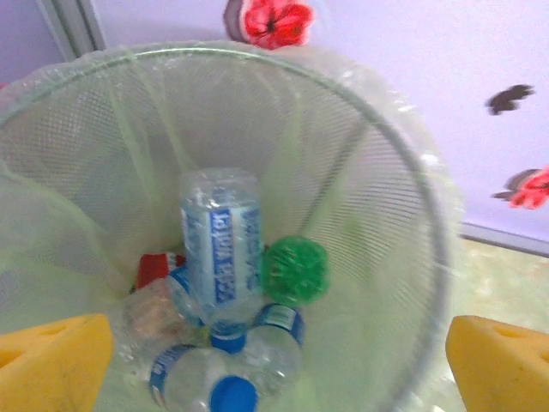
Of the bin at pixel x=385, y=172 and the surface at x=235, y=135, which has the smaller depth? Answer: The bin at pixel x=385, y=172.
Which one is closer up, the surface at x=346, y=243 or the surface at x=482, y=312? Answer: The surface at x=346, y=243.
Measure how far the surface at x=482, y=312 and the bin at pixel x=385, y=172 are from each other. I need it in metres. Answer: About 0.371 m.
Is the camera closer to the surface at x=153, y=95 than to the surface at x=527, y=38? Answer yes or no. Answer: Yes.
